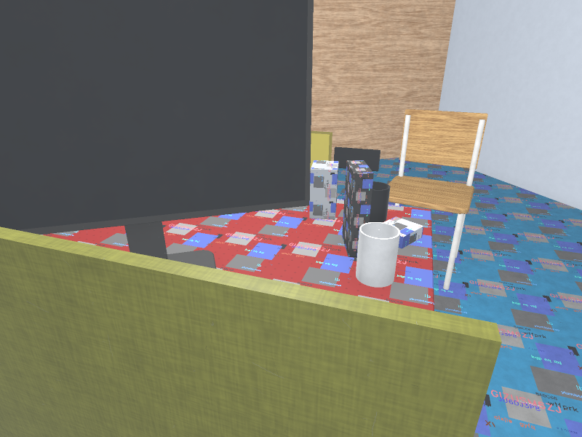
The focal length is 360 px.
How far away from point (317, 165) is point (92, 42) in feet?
1.692

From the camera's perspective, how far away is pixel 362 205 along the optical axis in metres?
0.665

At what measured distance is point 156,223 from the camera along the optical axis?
59.2cm

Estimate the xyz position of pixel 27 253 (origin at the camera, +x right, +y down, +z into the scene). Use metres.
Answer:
(-0.278, 0.037, 0.378)

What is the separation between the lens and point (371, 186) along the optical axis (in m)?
0.650

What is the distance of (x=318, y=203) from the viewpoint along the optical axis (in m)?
0.864

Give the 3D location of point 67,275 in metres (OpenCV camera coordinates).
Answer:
(-0.230, 0.059, 0.370)

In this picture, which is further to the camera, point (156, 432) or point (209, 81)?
point (209, 81)

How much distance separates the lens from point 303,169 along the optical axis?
615 mm

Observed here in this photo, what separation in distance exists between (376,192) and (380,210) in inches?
1.82

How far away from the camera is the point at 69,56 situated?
46.5cm

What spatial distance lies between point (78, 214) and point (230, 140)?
25.6cm

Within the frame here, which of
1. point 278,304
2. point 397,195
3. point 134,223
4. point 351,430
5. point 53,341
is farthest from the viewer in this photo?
point 397,195

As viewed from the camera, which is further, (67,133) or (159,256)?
(159,256)

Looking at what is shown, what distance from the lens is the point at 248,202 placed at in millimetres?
611

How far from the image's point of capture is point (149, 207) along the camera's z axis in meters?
0.569

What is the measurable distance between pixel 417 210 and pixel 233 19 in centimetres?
64.5
